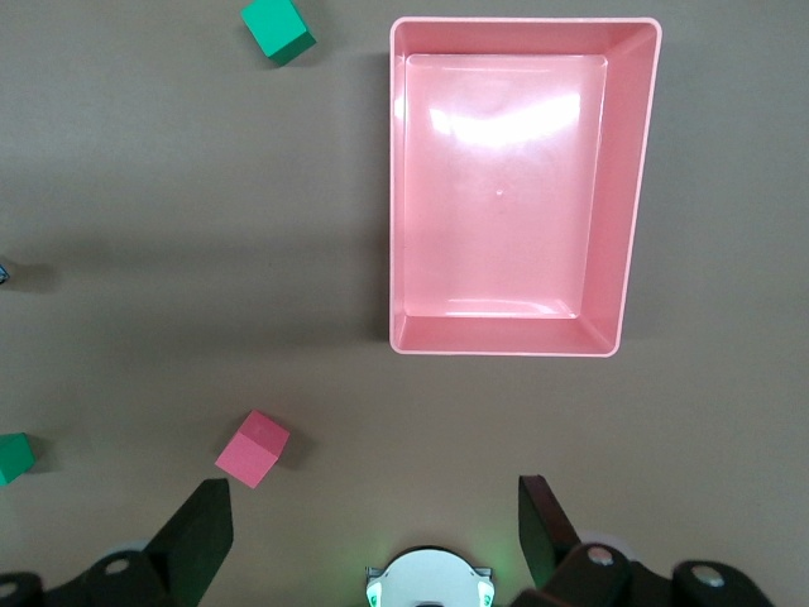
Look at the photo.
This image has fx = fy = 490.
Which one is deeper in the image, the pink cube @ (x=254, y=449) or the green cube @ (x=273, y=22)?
the pink cube
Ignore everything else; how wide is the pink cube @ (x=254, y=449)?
6.0 centimeters
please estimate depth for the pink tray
53.9 centimeters
